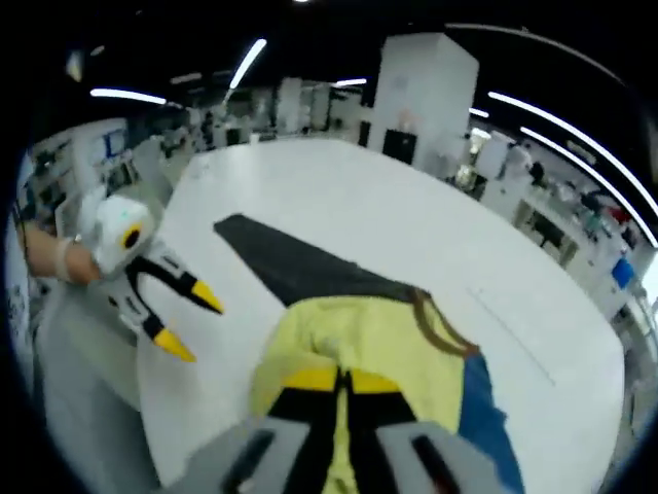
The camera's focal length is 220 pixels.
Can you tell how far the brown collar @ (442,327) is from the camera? 29.1 centimetres
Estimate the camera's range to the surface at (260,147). 118.1 centimetres
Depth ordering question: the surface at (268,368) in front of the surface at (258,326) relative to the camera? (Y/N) Y
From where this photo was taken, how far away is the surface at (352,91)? 384.4 centimetres
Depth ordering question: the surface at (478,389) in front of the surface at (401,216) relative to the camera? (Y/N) Y
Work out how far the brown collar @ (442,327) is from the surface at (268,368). 24.9 centimetres
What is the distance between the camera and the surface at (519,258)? 50.5 centimetres
